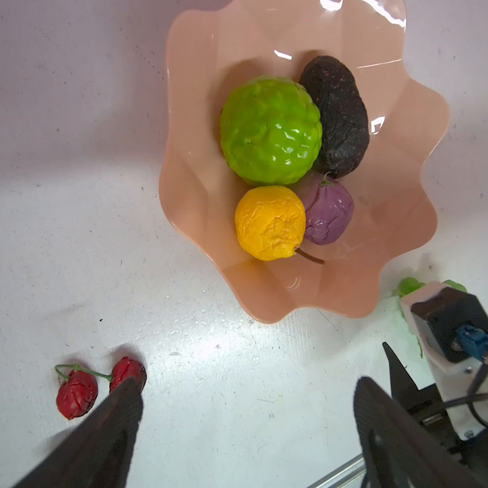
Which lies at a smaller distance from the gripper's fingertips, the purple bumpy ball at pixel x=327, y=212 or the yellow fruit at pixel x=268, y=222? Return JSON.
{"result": "yellow fruit"}
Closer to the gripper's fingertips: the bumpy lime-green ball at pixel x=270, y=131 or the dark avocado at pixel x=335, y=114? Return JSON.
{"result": "bumpy lime-green ball"}
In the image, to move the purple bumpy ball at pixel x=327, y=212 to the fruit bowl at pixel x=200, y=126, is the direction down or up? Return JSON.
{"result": "up"}
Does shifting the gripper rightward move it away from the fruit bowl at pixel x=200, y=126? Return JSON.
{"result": true}
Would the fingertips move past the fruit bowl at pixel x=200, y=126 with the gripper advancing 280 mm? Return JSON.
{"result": true}
